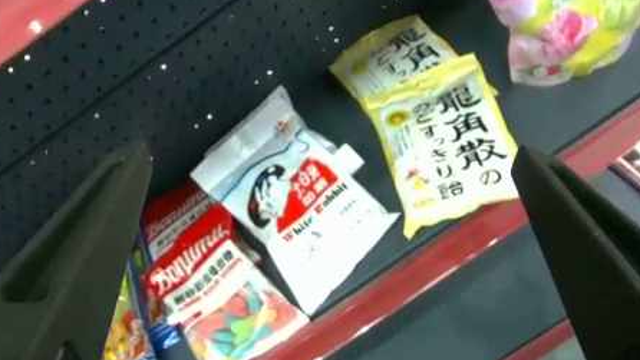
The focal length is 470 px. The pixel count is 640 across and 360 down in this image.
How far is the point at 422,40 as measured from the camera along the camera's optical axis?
58.1 centimetres

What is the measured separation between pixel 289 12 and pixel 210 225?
267 millimetres

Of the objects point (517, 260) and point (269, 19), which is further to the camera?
point (517, 260)

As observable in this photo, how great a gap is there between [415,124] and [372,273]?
16.7 centimetres

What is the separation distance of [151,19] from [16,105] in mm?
169

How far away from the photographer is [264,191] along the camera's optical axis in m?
0.51

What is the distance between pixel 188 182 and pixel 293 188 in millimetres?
193

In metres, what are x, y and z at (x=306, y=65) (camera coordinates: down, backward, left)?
(-0.149, -0.621, 0.018)

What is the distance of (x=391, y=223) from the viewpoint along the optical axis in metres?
0.48

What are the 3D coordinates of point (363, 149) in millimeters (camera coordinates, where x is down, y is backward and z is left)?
(-34, -550, -50)

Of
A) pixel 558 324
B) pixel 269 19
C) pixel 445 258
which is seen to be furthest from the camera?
pixel 558 324

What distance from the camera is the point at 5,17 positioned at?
6.19 inches

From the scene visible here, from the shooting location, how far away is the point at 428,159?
0.49 meters

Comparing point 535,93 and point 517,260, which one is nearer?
point 535,93

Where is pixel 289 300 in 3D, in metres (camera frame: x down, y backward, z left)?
(0.128, -0.499, 0.033)

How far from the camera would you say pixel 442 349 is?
0.78 meters

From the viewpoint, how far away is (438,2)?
2.072 feet

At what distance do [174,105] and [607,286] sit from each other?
54.3 centimetres

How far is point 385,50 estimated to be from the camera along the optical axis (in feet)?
1.96

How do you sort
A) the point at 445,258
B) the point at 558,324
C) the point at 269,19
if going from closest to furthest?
the point at 445,258 → the point at 269,19 → the point at 558,324

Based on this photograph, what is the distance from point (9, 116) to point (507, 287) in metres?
0.75

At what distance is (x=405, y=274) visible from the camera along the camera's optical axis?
0.47m

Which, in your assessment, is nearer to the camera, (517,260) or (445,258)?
(445,258)
